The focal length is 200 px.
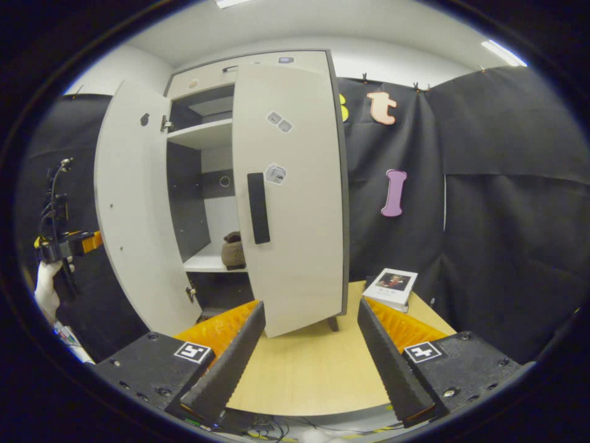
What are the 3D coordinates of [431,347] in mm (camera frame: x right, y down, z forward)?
(63, 68, 56)

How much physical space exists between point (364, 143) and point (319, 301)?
3.005 ft

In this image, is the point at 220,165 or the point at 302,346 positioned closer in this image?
the point at 302,346

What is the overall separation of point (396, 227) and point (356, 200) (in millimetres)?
304

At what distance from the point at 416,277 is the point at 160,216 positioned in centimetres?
97.5

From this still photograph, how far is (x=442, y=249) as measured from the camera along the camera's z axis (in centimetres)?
100.4

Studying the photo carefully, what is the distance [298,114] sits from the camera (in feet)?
1.248

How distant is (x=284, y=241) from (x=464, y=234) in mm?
1064

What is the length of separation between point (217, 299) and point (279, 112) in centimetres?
69.0

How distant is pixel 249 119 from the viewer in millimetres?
343

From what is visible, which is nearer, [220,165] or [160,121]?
[160,121]

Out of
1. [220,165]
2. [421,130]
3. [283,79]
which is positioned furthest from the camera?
[421,130]

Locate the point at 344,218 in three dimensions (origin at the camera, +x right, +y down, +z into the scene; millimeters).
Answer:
(124, -10, 481)

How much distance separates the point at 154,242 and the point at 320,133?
0.503 meters

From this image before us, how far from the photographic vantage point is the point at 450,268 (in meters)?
0.934

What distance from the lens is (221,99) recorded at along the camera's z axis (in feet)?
1.701

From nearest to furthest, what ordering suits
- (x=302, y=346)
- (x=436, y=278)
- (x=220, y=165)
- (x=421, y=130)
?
(x=302, y=346), (x=220, y=165), (x=421, y=130), (x=436, y=278)

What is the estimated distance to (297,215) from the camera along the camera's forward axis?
42.4cm

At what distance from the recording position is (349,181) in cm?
99.9

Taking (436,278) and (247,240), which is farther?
(436,278)

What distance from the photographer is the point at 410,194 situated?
0.968 meters

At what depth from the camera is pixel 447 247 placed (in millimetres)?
957

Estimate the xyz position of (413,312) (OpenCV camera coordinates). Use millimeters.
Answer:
(457, 403, 588)
